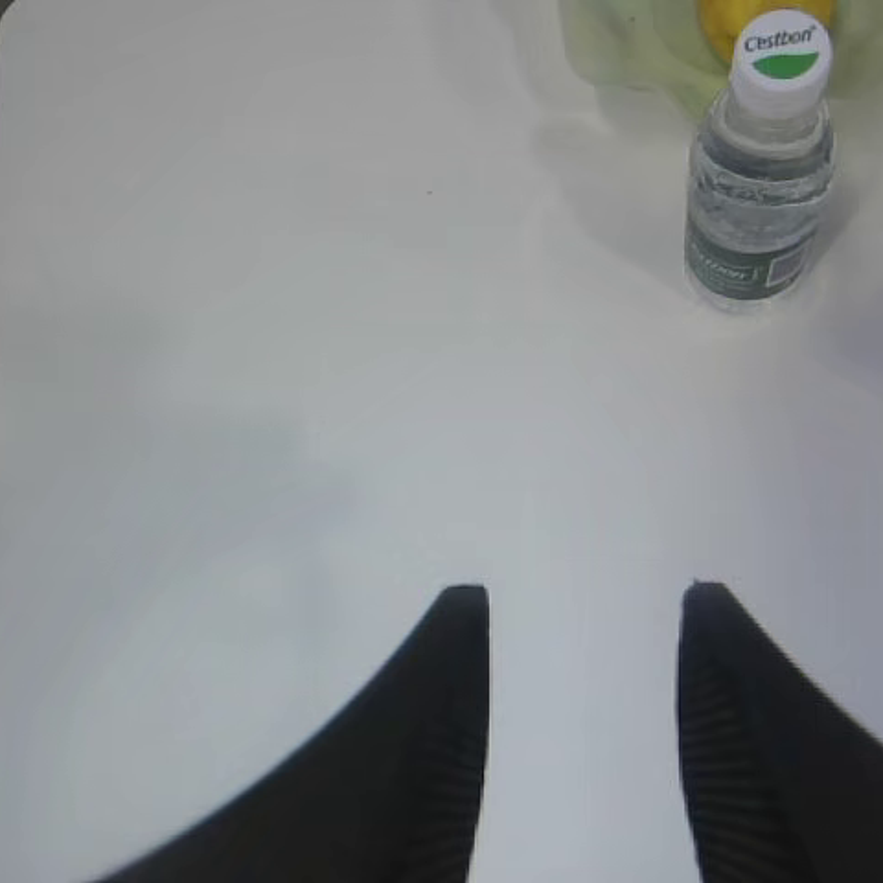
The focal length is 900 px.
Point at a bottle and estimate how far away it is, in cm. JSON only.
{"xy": [762, 151], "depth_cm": 32.8}
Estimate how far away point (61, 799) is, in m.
0.440
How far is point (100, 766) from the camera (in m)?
0.442
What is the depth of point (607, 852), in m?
0.403
